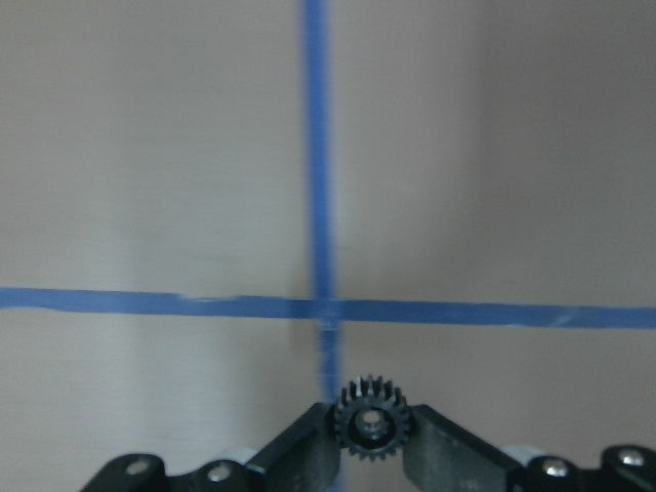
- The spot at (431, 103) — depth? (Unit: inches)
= 7.7
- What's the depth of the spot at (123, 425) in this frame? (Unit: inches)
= 8.8
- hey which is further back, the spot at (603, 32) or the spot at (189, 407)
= spot at (189, 407)
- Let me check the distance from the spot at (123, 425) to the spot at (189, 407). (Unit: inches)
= 1.3
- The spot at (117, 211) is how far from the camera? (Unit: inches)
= 8.1
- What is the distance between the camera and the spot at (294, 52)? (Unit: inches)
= 7.6
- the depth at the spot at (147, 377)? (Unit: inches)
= 8.6
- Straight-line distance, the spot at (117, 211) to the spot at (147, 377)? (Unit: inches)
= 3.0
